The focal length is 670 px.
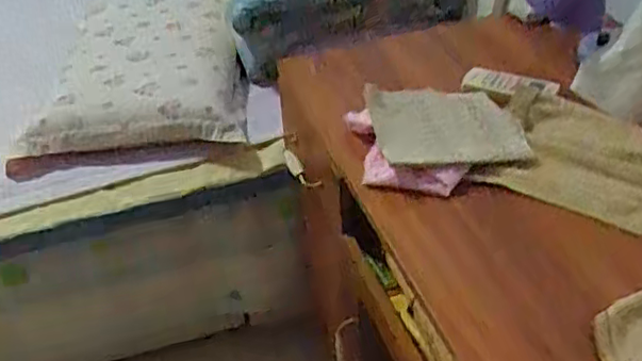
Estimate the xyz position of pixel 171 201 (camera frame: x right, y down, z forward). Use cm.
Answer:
(-27.1, 3.9, 120.4)

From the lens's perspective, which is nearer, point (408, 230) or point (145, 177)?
point (408, 230)

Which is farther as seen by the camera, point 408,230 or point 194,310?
point 194,310

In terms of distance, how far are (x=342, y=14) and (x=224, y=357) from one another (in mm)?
750

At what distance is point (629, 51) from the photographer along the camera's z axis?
0.850m

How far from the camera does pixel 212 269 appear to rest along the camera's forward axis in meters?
1.285

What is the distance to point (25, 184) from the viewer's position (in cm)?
118.0

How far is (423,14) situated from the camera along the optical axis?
140.1cm

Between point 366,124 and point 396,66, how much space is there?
1.531ft

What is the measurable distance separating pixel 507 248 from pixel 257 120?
709 mm

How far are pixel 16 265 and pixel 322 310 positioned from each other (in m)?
0.586

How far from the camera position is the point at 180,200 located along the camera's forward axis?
1.206 meters

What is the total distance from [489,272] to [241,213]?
56.4cm

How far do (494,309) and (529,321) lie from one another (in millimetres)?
41

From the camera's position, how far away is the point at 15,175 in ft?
3.887

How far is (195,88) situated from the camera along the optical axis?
127.3 cm

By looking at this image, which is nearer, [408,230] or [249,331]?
[408,230]

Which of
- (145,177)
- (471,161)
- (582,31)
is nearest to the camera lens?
(471,161)

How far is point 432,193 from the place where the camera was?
80.3 cm

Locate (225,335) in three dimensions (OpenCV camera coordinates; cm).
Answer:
(-20.6, 33.3, 142.2)

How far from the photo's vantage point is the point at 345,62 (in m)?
1.327

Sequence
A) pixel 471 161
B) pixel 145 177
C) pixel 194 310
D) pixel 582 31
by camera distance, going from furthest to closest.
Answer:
pixel 194 310 > pixel 145 177 > pixel 582 31 > pixel 471 161

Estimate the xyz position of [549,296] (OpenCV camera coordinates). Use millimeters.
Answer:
(262, 133, 774)
